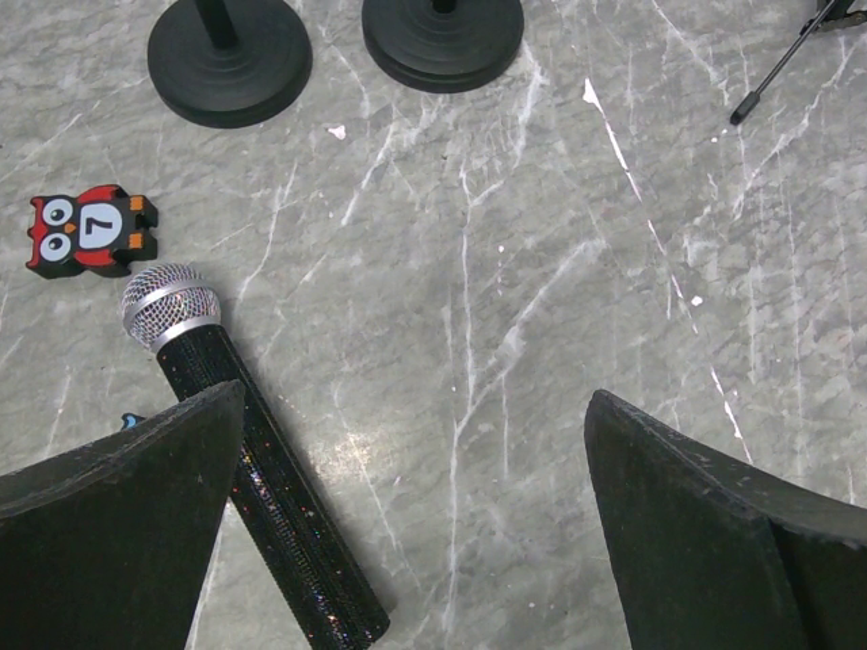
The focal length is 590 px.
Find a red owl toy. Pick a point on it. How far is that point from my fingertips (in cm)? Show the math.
Where the fingertips would meet: pixel (413, 397), depth ≈ 14.9 cm
Red owl toy: pixel (90, 233), depth ≈ 34.8 cm
Ahead = object depth - fingertip depth = 34.8 - 14.9 = 19.9 cm
Right of the fingertips ≈ -20.2 cm
Down from the fingertips ≈ -7.4 cm
Straight-line distance = √(ahead² + right² + down²) = √(19.9² + (-20.2)² + (-7.4)²) = 29.3 cm
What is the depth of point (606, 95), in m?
0.411
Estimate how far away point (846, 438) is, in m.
0.349
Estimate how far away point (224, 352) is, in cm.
31.6
